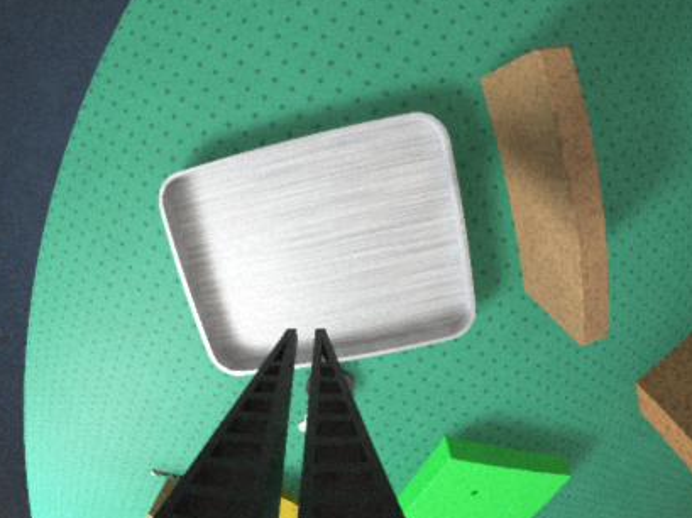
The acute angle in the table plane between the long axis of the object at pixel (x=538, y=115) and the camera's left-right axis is 74°.
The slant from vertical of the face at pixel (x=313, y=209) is 90°.
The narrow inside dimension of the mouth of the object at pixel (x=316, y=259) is 10.1 cm.
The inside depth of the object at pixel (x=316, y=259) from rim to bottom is 1.1 cm.
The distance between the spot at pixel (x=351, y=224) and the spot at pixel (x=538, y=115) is 9.3 cm.
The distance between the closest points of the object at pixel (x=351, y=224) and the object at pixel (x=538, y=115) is 2.5 cm.
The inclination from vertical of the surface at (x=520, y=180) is 0°.
